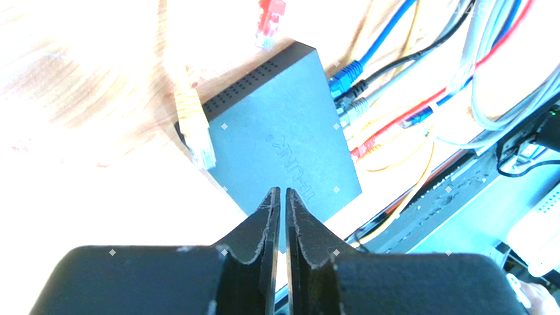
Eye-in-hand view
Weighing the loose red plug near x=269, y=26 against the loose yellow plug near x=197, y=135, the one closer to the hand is the loose yellow plug.
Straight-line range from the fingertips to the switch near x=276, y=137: 58 mm.
